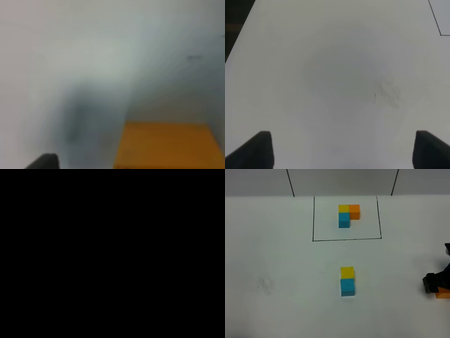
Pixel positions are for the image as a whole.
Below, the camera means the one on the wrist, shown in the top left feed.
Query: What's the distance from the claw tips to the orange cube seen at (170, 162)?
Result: Approximately 2.5 centimeters.
